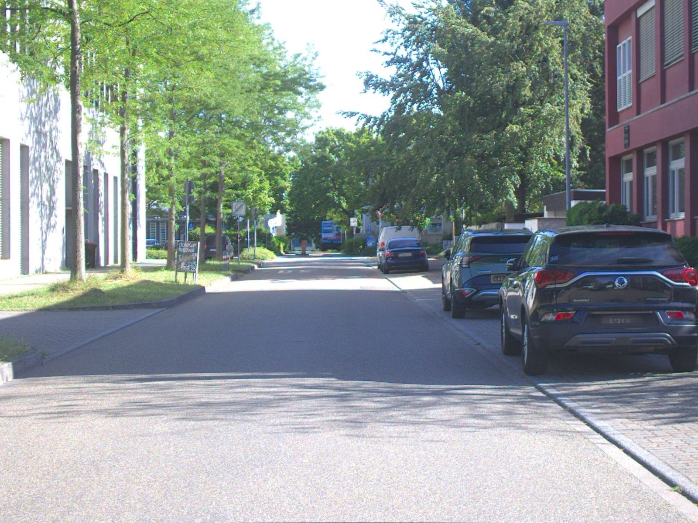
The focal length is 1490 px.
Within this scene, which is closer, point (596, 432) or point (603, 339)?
point (596, 432)

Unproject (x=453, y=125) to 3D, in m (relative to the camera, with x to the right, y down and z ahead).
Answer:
(3.90, -5.03, 55.73)

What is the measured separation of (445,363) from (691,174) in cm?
1989

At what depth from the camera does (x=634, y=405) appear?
13.5m

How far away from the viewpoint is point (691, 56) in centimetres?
3534

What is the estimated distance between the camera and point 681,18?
120ft

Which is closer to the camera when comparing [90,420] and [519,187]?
[90,420]

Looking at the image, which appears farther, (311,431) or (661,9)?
(661,9)

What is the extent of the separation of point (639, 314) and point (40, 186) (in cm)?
3771

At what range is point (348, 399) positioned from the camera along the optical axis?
13.9 meters

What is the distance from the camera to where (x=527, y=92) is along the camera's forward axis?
183 ft

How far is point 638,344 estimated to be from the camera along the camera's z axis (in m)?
15.4

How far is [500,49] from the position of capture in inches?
2171

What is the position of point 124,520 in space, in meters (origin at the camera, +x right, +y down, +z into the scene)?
(-1.20, 1.38, 7.99)

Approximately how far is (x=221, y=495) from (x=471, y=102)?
161 feet

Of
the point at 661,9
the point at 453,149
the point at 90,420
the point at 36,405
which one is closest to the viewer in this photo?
the point at 90,420

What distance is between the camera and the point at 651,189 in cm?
3978

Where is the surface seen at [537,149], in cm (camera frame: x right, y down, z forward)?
(782, -460, 6188)

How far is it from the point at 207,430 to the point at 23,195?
1467 inches

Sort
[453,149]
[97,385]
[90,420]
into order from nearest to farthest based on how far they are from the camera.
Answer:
[90,420]
[97,385]
[453,149]

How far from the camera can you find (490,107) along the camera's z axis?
196 ft

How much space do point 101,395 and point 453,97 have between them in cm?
4609

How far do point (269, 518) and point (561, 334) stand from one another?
309 inches
